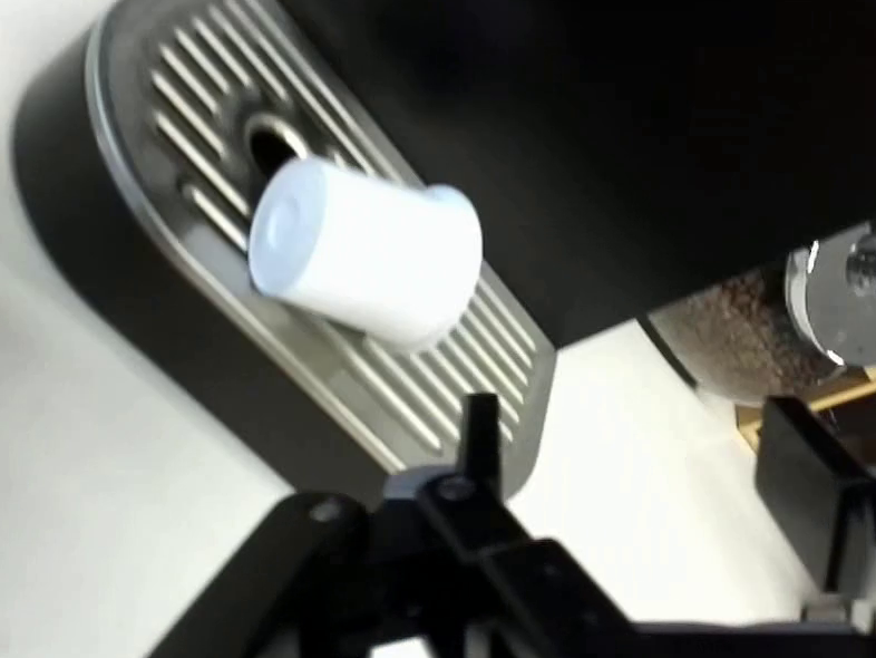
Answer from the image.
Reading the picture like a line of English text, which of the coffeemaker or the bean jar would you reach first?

The coffeemaker.

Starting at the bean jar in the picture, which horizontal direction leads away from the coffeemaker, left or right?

Right.

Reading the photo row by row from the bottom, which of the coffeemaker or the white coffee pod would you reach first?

The white coffee pod.

